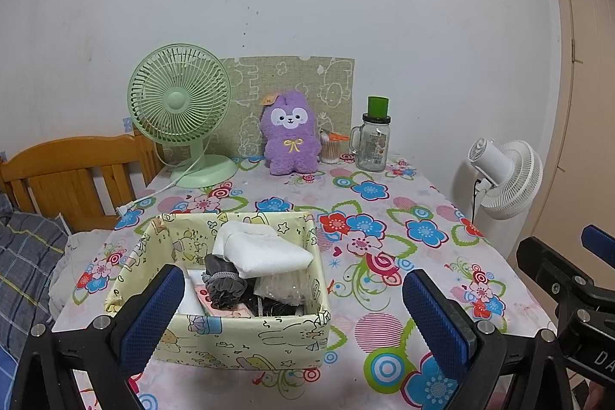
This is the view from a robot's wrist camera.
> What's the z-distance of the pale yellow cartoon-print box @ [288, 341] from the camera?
19.1 cm
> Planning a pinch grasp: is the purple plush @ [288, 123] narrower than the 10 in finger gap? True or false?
true
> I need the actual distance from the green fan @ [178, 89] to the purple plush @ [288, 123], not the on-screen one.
28.0 cm
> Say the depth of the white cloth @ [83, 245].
50.8 cm
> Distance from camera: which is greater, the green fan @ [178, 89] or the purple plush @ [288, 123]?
the purple plush
